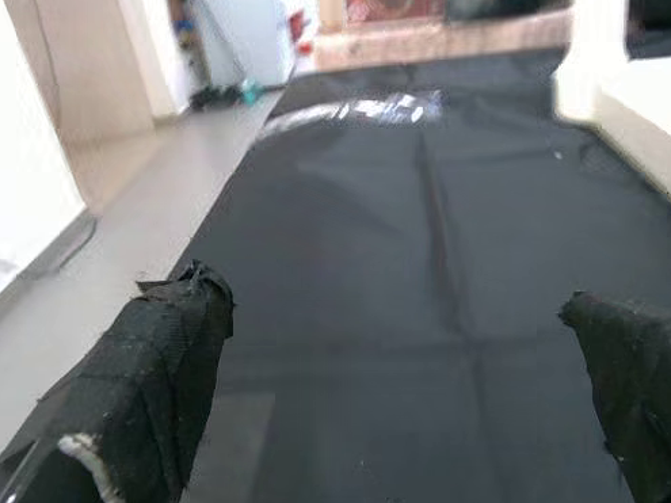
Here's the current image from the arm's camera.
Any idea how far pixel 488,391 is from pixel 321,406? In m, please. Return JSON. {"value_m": 0.057}
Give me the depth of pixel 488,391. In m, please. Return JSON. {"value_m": 0.186}
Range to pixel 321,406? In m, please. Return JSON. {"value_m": 0.193}
